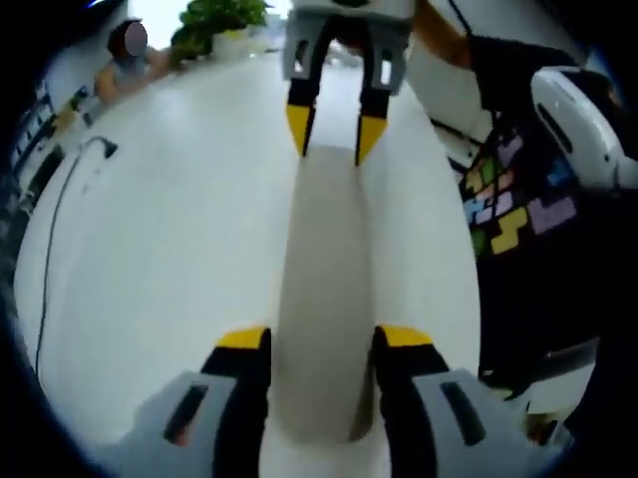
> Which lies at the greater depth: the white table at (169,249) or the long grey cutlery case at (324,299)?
white table
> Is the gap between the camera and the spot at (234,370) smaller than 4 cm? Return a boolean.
false
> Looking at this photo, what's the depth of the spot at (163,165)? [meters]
0.199
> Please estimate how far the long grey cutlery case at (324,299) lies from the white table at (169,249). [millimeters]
145
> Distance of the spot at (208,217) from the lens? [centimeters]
16.8
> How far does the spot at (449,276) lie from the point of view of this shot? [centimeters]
16.2
